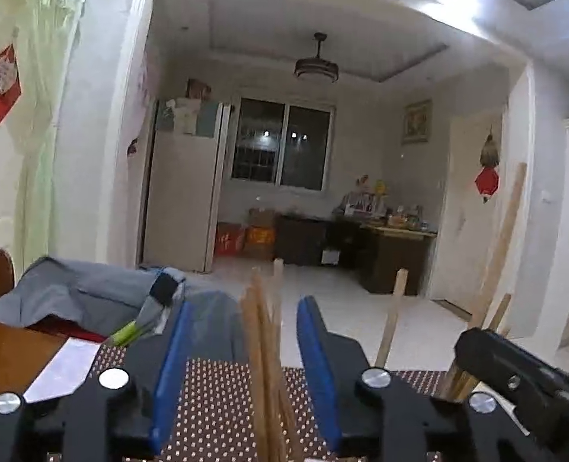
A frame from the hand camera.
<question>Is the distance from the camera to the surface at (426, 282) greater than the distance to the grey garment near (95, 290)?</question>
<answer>Yes.</answer>
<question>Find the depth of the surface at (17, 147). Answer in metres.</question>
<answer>1.422</answer>
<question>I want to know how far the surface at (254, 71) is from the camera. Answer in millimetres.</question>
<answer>3999</answer>
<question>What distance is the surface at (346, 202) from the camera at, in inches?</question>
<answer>174.9</answer>
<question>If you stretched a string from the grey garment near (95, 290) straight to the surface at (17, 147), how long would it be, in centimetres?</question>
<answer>139.3</answer>
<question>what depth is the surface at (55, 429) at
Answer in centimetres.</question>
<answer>5.9</answer>
